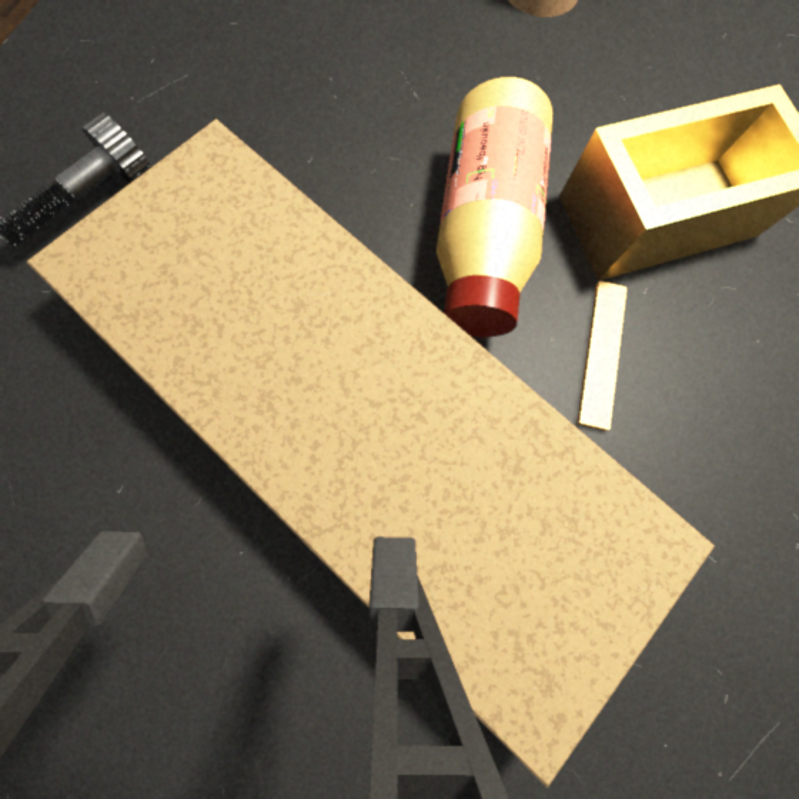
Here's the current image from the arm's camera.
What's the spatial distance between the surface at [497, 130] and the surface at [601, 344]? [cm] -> 10.2
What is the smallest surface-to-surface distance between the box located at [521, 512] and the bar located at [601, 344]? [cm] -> 1.6
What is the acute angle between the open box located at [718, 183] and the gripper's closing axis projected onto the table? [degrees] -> 19
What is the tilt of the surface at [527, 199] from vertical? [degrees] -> 63
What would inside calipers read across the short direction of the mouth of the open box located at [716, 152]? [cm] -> 3.4
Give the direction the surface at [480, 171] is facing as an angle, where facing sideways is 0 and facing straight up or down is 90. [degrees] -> 63
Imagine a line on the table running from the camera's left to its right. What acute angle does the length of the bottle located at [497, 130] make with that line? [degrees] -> 81
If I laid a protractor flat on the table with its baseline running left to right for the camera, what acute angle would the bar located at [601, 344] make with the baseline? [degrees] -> 77
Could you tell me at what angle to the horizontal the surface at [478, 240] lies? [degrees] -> 32
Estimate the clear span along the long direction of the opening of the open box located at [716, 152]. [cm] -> 7.4
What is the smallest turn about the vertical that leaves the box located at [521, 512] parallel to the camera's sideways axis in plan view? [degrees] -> 43
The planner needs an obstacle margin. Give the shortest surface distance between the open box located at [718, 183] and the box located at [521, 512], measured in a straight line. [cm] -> 7.9
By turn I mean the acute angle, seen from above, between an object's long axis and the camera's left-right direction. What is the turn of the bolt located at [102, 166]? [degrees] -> 48
